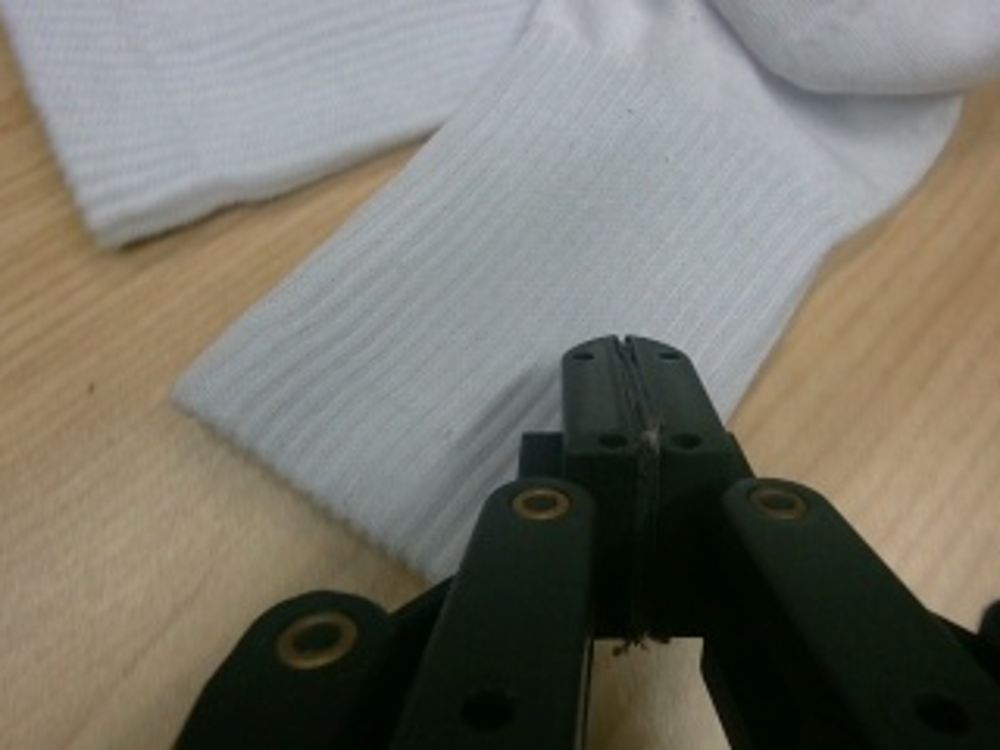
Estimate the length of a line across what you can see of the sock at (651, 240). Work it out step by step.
Real size ≈ 7.5 cm
Opposite edges: (488, 83), (766, 352)
Apparent size = √((766 - 488)² + (352 - 83)²) = 387 px
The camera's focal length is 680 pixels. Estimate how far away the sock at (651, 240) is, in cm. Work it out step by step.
Distance = focal length · real size / apparent size = 680 · 7.5 / 387 = 13.2 cm
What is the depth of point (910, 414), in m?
0.119
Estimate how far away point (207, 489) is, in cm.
10.4
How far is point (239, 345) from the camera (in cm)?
11.2
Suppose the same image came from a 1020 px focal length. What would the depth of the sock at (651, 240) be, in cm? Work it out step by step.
Distance = focal length · real size / apparent size = 1020 · 7.5 / 387 = 19.8 cm
